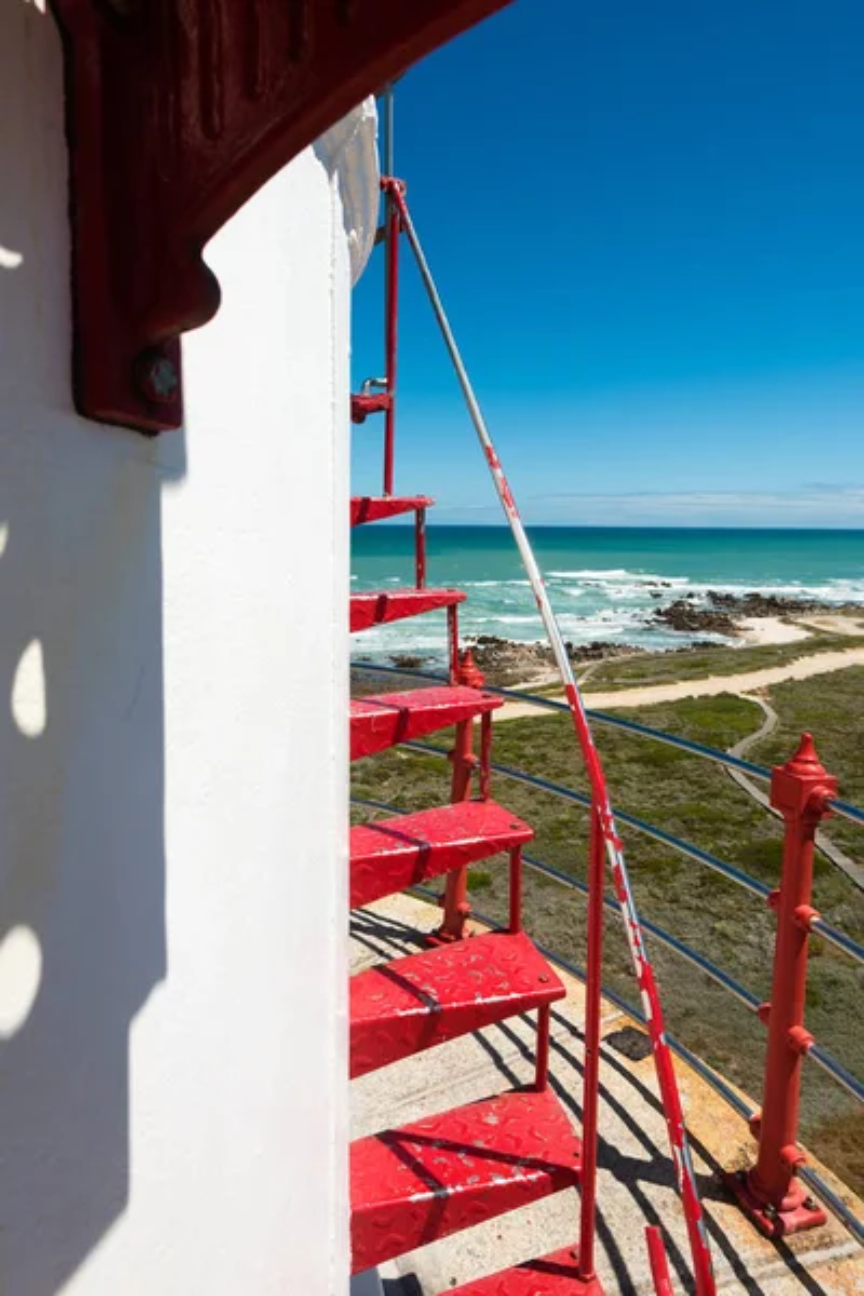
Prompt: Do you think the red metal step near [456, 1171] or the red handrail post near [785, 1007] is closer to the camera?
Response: Going with the red metal step.

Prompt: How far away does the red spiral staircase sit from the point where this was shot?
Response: Close to 189.6 cm.

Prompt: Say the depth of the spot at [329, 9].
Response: 78.2 cm from the camera.

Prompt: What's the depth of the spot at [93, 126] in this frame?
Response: Depth: 85.9 cm.

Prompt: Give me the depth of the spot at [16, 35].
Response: Close to 83.5 cm.

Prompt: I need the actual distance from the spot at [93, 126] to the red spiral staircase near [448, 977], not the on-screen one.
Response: That's roughly 152.5 cm.

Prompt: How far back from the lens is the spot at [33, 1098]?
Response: I'd say 89.2 cm.

